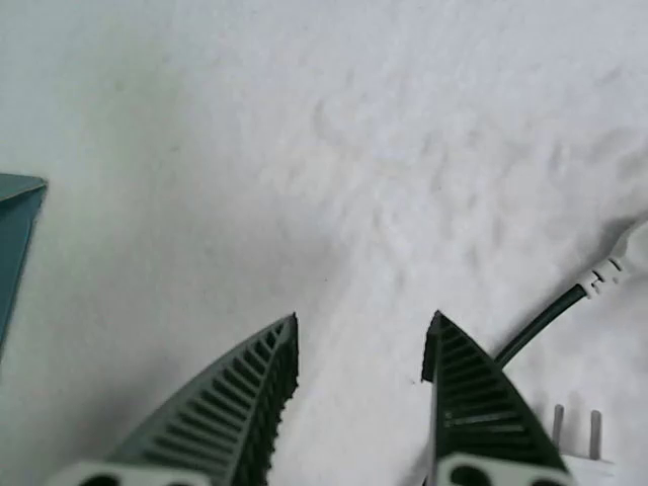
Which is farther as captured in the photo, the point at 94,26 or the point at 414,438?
the point at 94,26

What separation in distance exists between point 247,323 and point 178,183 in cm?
6.5

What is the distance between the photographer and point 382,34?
0.643 ft

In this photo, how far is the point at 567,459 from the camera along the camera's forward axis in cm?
15.9

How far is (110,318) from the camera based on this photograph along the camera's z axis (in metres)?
0.182

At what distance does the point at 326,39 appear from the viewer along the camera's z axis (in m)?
0.198

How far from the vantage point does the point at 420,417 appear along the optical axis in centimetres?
16.6

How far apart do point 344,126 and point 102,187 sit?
10.5cm

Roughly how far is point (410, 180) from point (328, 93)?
0.168 ft

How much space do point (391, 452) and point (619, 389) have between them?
0.276ft

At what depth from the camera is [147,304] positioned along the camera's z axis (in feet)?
0.596

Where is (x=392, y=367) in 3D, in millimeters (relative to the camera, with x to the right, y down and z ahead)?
(25, 45, 170)

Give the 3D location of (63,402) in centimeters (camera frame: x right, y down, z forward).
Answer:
(-10.1, 6.1, 17.7)

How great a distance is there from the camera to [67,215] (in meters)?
0.192

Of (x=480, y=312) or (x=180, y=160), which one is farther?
(x=180, y=160)

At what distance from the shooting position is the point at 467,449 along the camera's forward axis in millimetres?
81

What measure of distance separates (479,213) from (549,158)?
0.035m

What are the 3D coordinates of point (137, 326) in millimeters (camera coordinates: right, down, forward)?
(-74, 32, 180)

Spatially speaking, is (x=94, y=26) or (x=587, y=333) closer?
(x=587, y=333)

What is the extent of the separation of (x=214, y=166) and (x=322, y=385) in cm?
9.8

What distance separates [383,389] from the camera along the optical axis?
16.9cm
